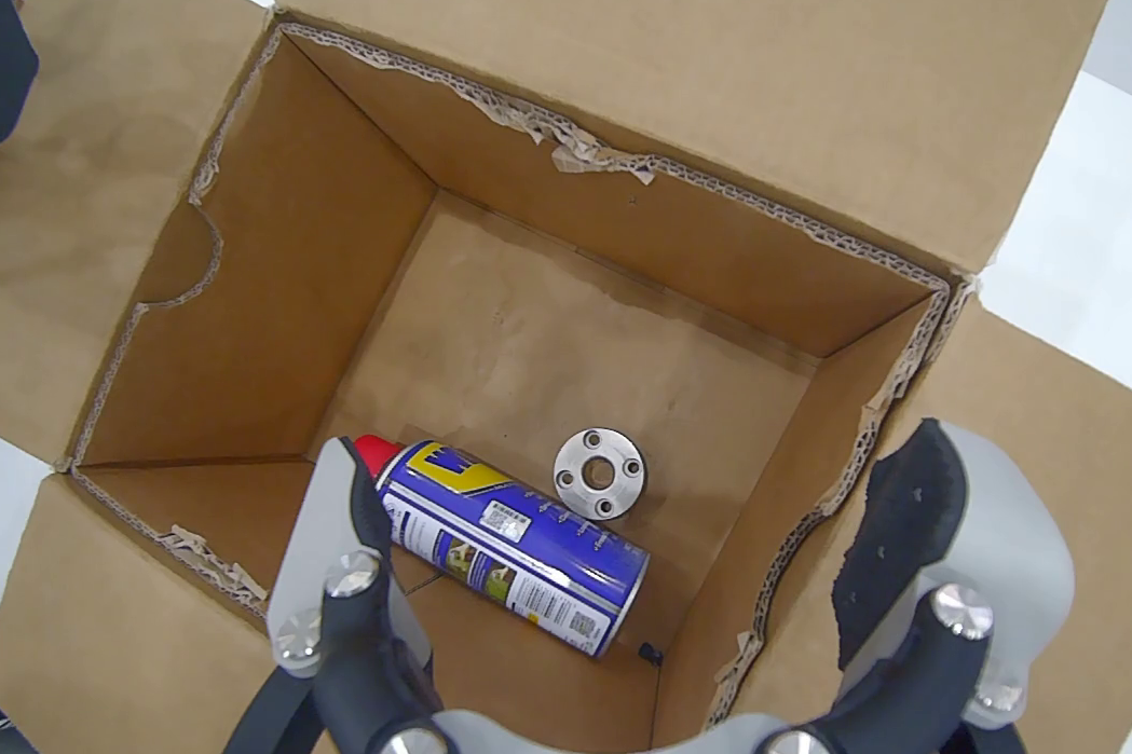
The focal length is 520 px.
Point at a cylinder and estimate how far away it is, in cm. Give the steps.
Pixel: (553, 566)
Edges: (461, 580), (517, 481)
Span in the image = √((517 − 461)² + (580 − 481)²) = 114 px
Physical span ≈ 6.2 cm
Distance = focal length × physical span ÷ span in the image = 520 × 6.2 ÷ 114 = 28.3 cm
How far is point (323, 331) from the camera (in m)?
0.331
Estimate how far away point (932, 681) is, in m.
0.064
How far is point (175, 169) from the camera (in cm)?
21.5
